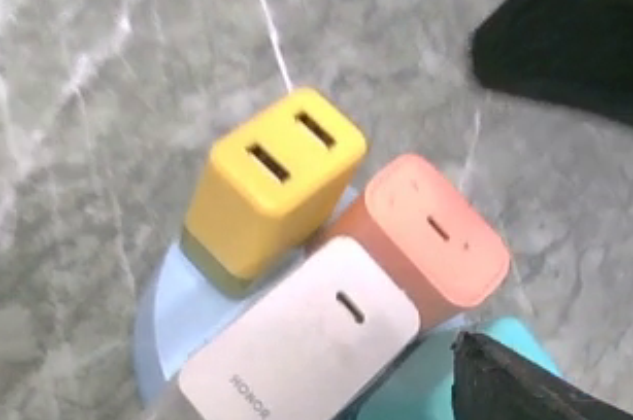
**Would a line sliding down from the top of the photo reach the yellow charger @ (275,182) before the white charger @ (264,388)?**
yes

**If a scanner read this picture from top to bottom, which of the white charger @ (264,388) or the yellow charger @ (275,182) would get scanned first?**
the yellow charger

